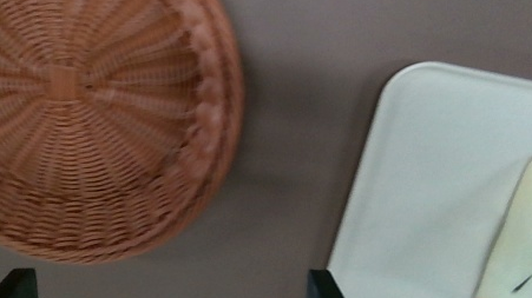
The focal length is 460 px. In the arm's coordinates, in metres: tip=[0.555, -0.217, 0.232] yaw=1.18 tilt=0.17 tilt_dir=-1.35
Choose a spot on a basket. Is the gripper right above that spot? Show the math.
Basket: at (52, 77)
Going straight down, the gripper lands at: (226, 138)
Offset right in the image ≈ -0.150 m
Offset up in the image ≈ 0.037 m
Image right, in the arm's axes = (cos(yaw), sin(yaw)) = (cos(1.18), sin(1.18)) = (0.381, 0.925)
Image up, in the arm's axes = (-sin(yaw), cos(yaw)) = (-0.925, 0.381)
Move = offset right × image right + offset up × image up = -0.150 × (0.381, 0.925) + 0.037 × (-0.925, 0.381) = (-0.091, -0.125) m
Target = tip + move = (0.555, -0.217) + (-0.091, -0.125) = (0.464, -0.342) m
Length of the move = √((-0.091)² + (-0.125)²) = 0.155 m
Lined up (within 0.02 m)? 0.155 ≥ 0.02, so no
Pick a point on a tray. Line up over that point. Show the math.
Tray: at (407, 218)
Going straight down, the gripper lands at: (226, 138)
Offset right in the image ≈ 0.150 m
Offset up in the image ≈ -0.083 m
Image right, in the arm's axes = (cos(yaw), sin(yaw)) = (cos(1.18), sin(1.18)) = (0.381, 0.925)
Image up, in the arm's axes = (-sin(yaw), cos(yaw)) = (-0.925, 0.381)
Move = offset right × image right + offset up × image up = 0.150 × (0.381, 0.925) + (-0.083) × (-0.925, 0.381) = (0.134, 0.107) m
Target = tip + move = (0.555, -0.217) + (0.134, 0.107) = (0.689, -0.110) m
Length of the move = √(0.134² + 0.107²) = 0.171 m
Lined up before moving (within 0.02 m)? 0.171 ≥ 0.02, so no
